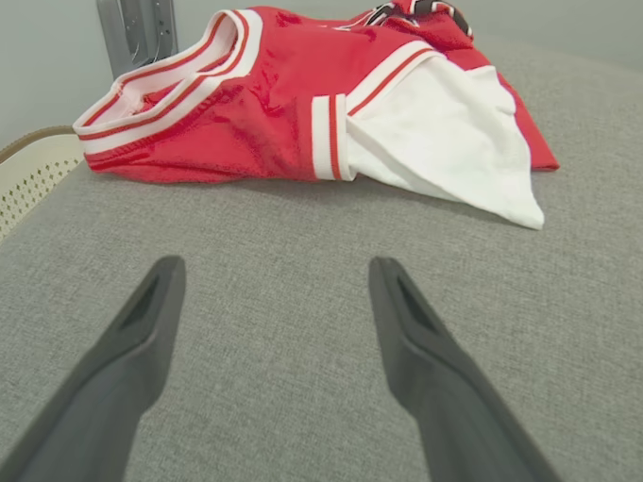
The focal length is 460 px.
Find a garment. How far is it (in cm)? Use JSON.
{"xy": [304, 99], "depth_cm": 23.8}
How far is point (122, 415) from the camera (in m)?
0.073
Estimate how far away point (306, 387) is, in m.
0.195
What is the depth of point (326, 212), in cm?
25.2
